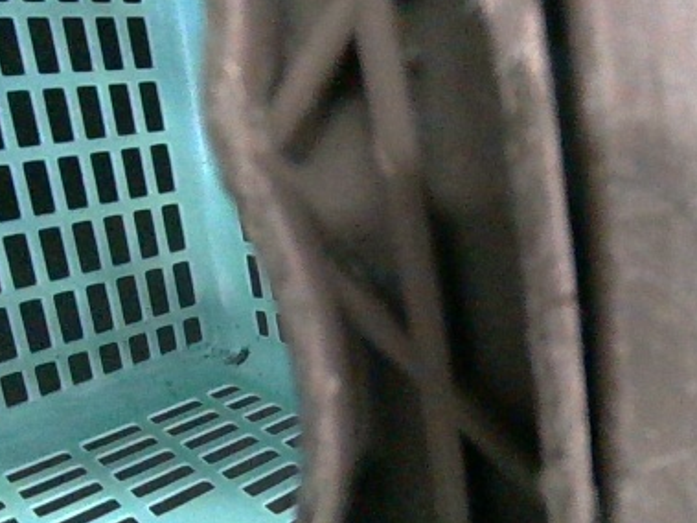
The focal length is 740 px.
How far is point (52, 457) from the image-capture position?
29.8 centimetres

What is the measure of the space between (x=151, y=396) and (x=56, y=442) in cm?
4.3

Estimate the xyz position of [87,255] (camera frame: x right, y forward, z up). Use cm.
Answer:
(-10.6, 31.1, 0.2)

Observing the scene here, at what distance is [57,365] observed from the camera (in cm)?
30.7

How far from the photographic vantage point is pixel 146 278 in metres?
0.328

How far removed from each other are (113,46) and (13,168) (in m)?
0.063

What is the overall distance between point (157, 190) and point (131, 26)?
0.067 m

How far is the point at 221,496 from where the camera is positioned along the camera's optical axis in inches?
10.40

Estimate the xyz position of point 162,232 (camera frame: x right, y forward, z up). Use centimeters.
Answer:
(-8.1, 33.0, 1.2)

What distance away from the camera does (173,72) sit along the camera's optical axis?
0.328 metres

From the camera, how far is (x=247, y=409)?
32.4cm

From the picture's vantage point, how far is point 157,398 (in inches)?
12.93

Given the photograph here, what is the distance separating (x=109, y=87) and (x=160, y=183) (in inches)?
1.73

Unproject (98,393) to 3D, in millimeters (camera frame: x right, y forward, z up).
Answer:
(-105, 315, -56)

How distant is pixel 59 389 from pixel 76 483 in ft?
0.149

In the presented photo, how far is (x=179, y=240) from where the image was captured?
33.6 centimetres

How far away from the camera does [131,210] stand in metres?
0.320
